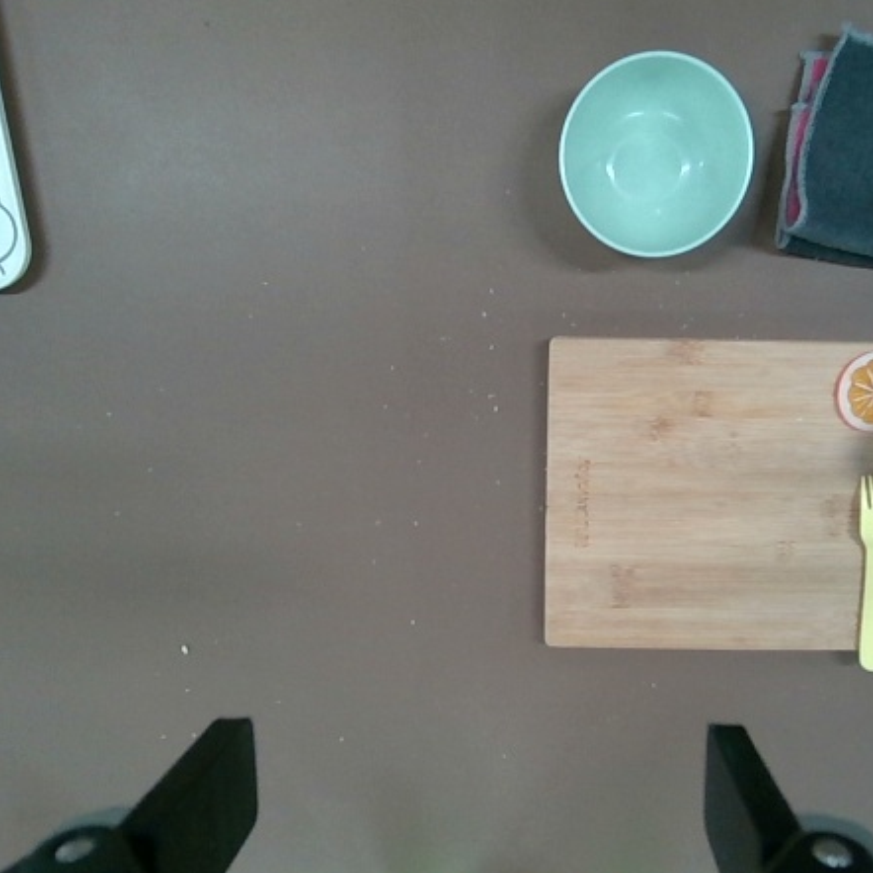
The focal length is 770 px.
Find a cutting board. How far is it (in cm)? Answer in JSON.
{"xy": [731, 490], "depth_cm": 56.0}
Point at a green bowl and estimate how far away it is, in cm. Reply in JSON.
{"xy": [656, 157], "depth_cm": 50.5}
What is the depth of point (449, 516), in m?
0.585
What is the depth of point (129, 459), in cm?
57.8
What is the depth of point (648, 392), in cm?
54.4
